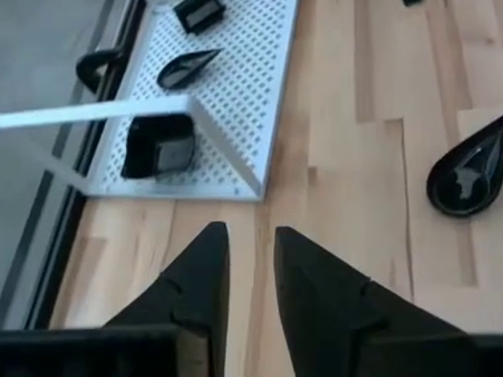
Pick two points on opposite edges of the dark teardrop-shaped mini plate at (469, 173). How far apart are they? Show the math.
Actual size ≈ 4.5 cm
Edge pixels: (463, 142), (498, 192)
Size in pixels = √((498 - 463)² + (192 - 142)²) = 61 px
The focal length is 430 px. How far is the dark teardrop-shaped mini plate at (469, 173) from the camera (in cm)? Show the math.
Distance = focal length × actual size / size in pixels = 430 × 4.5 / 61 = 31.7 cm
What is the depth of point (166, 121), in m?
0.499
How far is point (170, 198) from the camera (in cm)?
46.9
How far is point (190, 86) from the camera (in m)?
0.536
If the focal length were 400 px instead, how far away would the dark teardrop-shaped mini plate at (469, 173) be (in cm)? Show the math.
Distance = focal length × actual size / size in pixels = 400 × 4.5 / 61 = 29.5 cm
